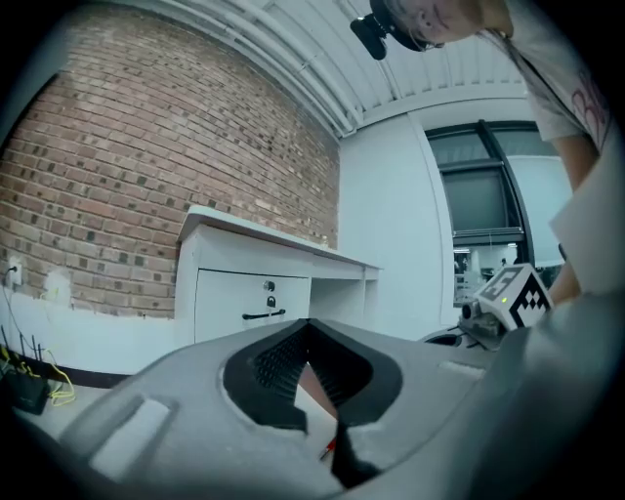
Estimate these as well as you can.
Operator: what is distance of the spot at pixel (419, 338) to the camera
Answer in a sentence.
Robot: The range from the camera to the spot at pixel (419, 338) is 95.4 cm.
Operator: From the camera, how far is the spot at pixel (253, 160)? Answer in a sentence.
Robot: The photo places the spot at pixel (253, 160) at a depth of 89.1 cm.
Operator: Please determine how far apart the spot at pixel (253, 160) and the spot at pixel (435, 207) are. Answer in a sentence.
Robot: The actual distance between the spot at pixel (253, 160) and the spot at pixel (435, 207) is close to 155.0 cm.
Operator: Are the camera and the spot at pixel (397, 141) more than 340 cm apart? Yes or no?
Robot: No
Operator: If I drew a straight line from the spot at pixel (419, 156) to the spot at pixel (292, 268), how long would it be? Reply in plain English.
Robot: Straight-line distance, the spot at pixel (419, 156) to the spot at pixel (292, 268): 178.6 cm.
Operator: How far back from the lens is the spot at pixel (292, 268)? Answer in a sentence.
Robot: The range from the camera to the spot at pixel (292, 268) is 39.4 cm.
